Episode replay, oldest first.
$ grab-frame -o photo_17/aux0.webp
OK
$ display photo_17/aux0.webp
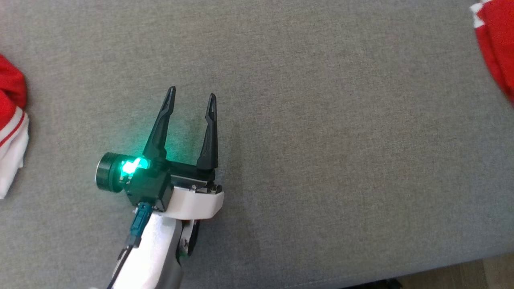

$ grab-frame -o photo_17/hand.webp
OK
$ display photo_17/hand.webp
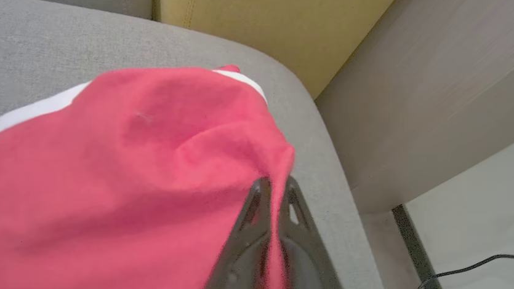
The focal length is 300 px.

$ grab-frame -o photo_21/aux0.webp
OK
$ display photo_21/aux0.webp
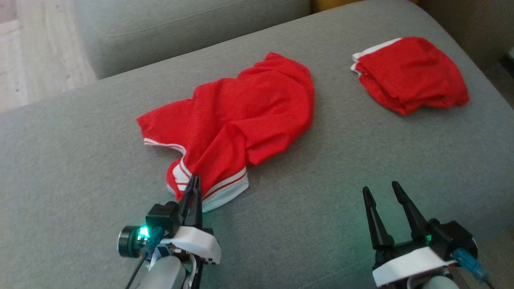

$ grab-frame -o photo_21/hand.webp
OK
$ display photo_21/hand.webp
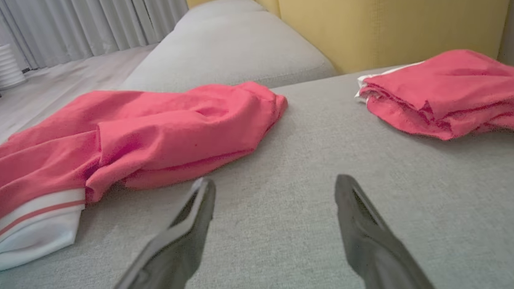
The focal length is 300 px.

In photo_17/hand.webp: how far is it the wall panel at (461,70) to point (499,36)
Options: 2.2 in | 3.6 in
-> 2.2 in
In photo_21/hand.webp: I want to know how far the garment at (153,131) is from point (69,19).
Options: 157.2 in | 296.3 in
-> 157.2 in
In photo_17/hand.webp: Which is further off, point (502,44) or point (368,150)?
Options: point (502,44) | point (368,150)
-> point (368,150)
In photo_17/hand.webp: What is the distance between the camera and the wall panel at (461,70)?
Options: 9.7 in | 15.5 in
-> 15.5 in
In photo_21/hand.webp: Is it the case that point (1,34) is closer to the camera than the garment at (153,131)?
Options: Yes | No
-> No
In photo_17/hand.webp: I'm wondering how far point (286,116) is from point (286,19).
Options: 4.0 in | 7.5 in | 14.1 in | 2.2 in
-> 7.5 in
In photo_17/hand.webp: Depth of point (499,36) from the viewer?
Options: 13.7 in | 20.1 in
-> 13.7 in
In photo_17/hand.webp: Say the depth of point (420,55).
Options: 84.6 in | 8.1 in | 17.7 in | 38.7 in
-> 17.7 in
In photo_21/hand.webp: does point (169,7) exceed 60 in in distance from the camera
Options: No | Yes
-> Yes
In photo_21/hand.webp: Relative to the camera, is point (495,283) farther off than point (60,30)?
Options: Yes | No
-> No
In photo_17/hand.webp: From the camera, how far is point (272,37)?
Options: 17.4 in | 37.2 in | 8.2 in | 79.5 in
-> 17.4 in
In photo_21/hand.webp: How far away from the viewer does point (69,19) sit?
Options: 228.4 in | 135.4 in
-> 135.4 in
